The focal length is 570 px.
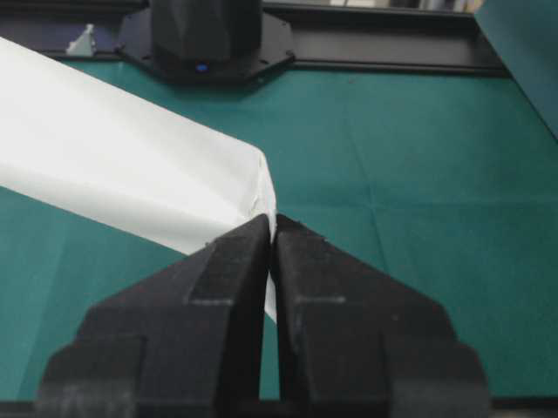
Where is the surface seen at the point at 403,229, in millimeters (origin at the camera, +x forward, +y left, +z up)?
(445, -100, -10)

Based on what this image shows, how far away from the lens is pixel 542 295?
403 millimetres

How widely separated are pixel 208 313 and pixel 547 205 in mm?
466

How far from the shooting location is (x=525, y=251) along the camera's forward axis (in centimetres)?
43.7

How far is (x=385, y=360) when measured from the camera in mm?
78

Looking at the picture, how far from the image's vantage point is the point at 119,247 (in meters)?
0.40

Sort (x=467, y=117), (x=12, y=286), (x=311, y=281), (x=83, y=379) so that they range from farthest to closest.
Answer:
(x=467, y=117) > (x=12, y=286) > (x=311, y=281) > (x=83, y=379)

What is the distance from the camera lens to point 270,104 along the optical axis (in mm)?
562

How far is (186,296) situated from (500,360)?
1.052 ft

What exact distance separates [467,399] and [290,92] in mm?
527

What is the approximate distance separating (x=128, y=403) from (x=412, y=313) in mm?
43

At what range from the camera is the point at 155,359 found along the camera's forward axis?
0.255ft

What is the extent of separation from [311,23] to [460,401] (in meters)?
0.66

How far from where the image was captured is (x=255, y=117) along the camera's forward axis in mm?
542

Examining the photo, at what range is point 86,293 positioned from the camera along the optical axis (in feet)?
1.20

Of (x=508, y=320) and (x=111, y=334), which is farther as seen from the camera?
(x=508, y=320)

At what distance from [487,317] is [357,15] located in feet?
1.43

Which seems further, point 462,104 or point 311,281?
point 462,104

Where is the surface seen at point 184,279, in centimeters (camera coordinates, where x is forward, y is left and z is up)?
(10.1, 1.6, -1.1)

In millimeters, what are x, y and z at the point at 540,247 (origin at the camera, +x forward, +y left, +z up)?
(441, -206, -24)

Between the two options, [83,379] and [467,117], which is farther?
[467,117]

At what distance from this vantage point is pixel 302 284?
0.10 metres

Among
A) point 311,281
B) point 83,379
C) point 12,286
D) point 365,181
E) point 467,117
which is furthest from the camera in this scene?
point 467,117
